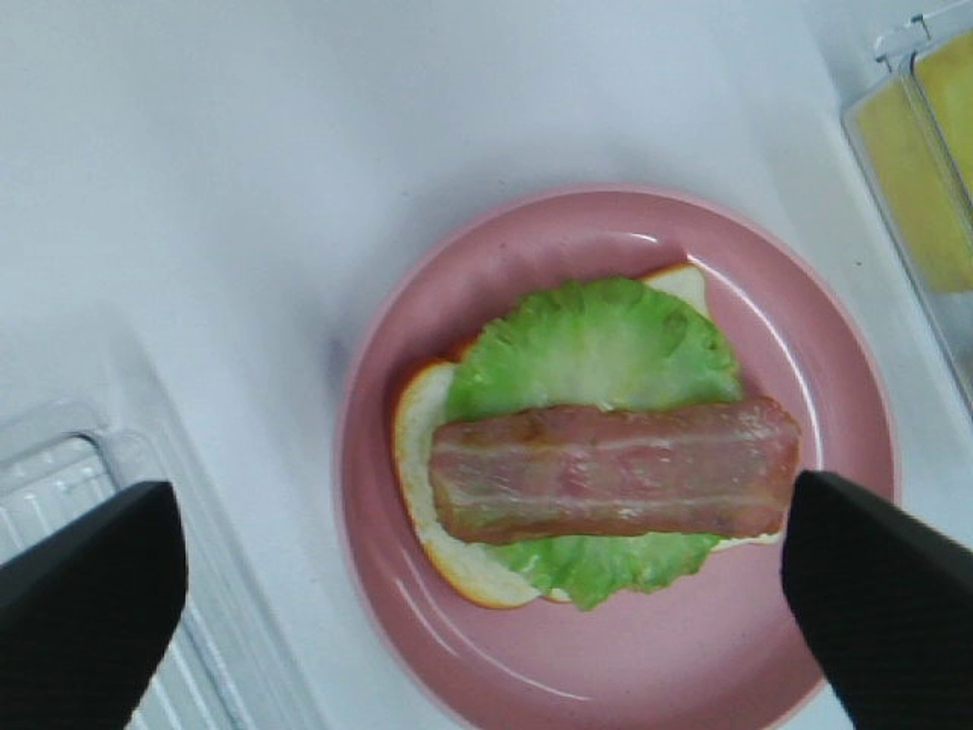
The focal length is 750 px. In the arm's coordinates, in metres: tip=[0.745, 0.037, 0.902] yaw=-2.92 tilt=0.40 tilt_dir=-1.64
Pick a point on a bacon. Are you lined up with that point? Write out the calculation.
Bacon: pixel (558, 470)
Going straight down, the gripper lands at: (423, 429)
Offset right in the image ≈ 0.046 m
Offset up in the image ≈ -0.013 m
Image right, in the arm's axes = (cos(yaw), sin(yaw)) = (cos(-2.92), sin(-2.92)) = (-0.976, -0.220)
Image up, in the arm's axes = (-sin(yaw), cos(yaw)) = (0.220, -0.976)
Move = offset right × image right + offset up × image up = 0.046 × (-0.976, -0.220) + (-0.013) × (0.220, -0.976) = (-0.048, 0.003) m
Goal = tip + move = (0.745, 0.037) + (-0.048, 0.003) = (0.697, 0.040) m
Length of the move = √((-0.048)² + 0.003²) = 0.048 m
Lined up (within 0.02 m)? 0.048 ≥ 0.02, so no
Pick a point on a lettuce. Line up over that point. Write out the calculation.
Lettuce: pixel (610, 342)
Going straight down, the gripper lands at: (423, 429)
Offset right in the image ≈ 0.067 m
Offset up in the image ≈ 0.032 m
Image right, in the arm's axes = (cos(yaw), sin(yaw)) = (cos(-2.92), sin(-2.92)) = (-0.976, -0.220)
Image up, in the arm's axes = (-sin(yaw), cos(yaw)) = (0.220, -0.976)
Move = offset right × image right + offset up × image up = 0.067 × (-0.976, -0.220) + 0.032 × (0.220, -0.976) = (-0.058, -0.046) m
Goal = tip + move = (0.745, 0.037) + (-0.058, -0.046) = (0.687, -0.009) m
Length of the move = √((-0.058)² + (-0.046)²) = 0.074 m
Lined up before the move (within 0.02 m)? 0.074 ≥ 0.02, so no
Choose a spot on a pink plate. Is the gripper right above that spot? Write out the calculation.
Pink plate: pixel (707, 653)
Going straight down, the gripper lands at: (423, 429)
Offset right in the image ≈ 0.113 m
Offset up in the image ≈ -0.088 m
Image right, in the arm's axes = (cos(yaw), sin(yaw)) = (cos(-2.92), sin(-2.92)) = (-0.976, -0.220)
Image up, in the arm's axes = (-sin(yaw), cos(yaw)) = (0.220, -0.976)
Move = offset right × image right + offset up × image up = 0.113 × (-0.976, -0.220) + (-0.088) × (0.220, -0.976) = (-0.130, 0.061) m
Goal = tip + move = (0.745, 0.037) + (-0.130, 0.061) = (0.615, 0.098) m
Length of the move = √((-0.130)² + 0.061²) = 0.144 m
Lined up (within 0.02 m)? 0.144 ≥ 0.02, so no
